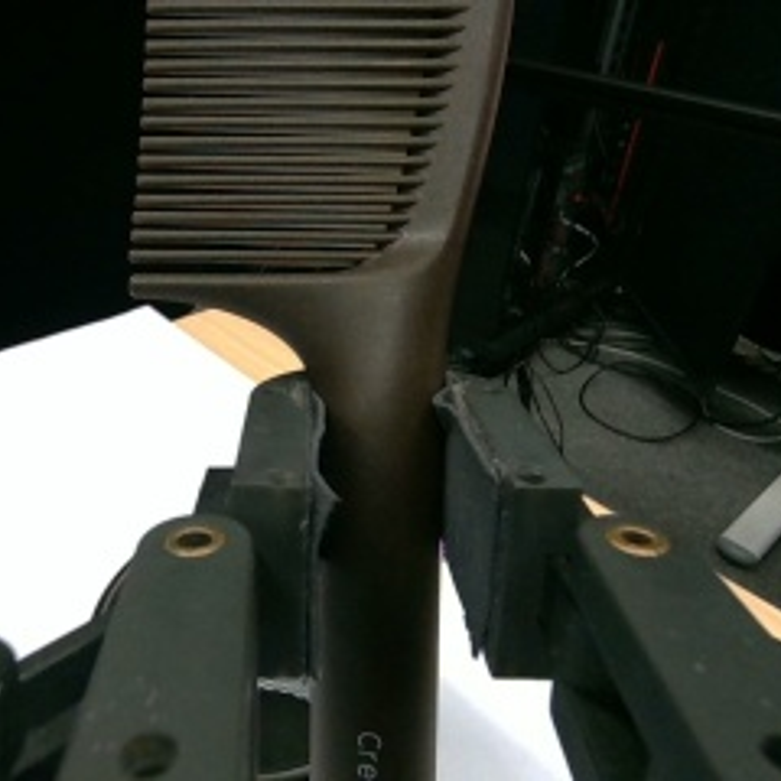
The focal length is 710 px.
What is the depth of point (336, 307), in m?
0.093
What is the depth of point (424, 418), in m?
0.096
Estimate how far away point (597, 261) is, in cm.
184.7
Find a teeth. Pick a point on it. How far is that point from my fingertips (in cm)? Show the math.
Where the fingertips would meet: at (373, 430), depth: about 11.2 cm
Teeth: at (291, 89), depth: about 9.2 cm
Ahead = object depth - fingertip depth = 9.2 - 11.2 = -2.0 cm
Right of the fingertips: about -1.2 cm
Down from the fingertips: about -4.6 cm
Distance = sqrt(ahead^2 + right^2 + down^2) = sqrt((-2.0)^2 + (-1.2)^2 + (-4.6)^2) = 5.2 cm
